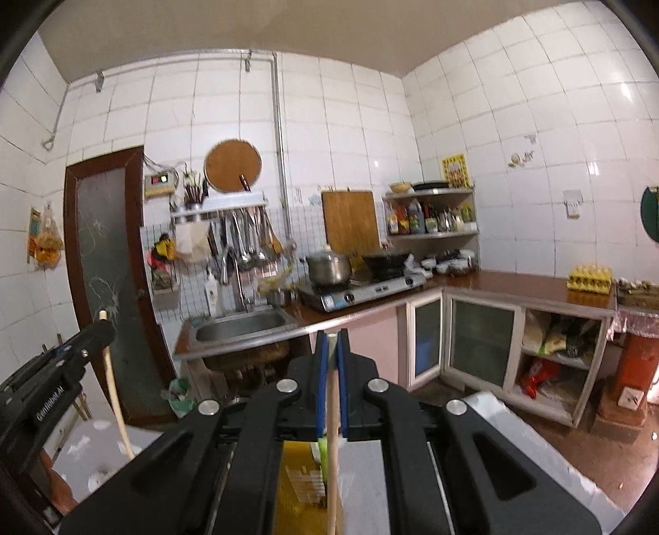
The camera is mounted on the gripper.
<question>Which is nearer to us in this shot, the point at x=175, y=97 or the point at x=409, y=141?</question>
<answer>Measured from the camera, the closer of the point at x=175, y=97 and the point at x=409, y=141 is the point at x=175, y=97.</answer>
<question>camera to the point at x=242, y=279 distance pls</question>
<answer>The picture puts the point at x=242, y=279 at a depth of 1.48 m.</answer>
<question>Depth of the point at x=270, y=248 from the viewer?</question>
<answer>In this image, the depth of the point at x=270, y=248 is roughly 1.51 m.</answer>
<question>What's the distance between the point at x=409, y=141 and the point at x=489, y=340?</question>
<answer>The distance from the point at x=409, y=141 to the point at x=489, y=340 is 1.84 m.</answer>
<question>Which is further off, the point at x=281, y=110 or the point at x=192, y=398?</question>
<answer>Between the point at x=192, y=398 and the point at x=281, y=110, the one that lies farther from the camera is the point at x=281, y=110.</answer>
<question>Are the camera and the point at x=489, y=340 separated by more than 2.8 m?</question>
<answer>No</answer>
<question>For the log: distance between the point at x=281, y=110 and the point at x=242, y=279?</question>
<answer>Between the point at x=281, y=110 and the point at x=242, y=279, the distance is 1.21 m.</answer>
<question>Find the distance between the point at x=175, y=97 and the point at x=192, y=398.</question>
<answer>A string stretched from the point at x=175, y=97 to the point at x=192, y=398 would measure 1.88 m.</answer>
